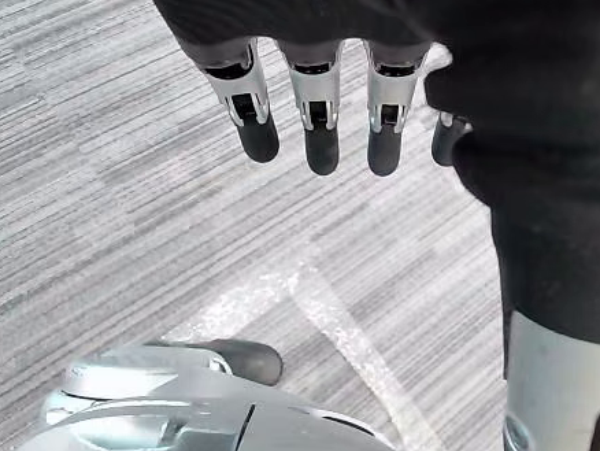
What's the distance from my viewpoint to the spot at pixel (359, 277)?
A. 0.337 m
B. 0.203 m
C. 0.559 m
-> C.
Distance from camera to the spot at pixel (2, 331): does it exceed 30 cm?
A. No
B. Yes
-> B.
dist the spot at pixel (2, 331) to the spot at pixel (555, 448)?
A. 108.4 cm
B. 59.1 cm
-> B.
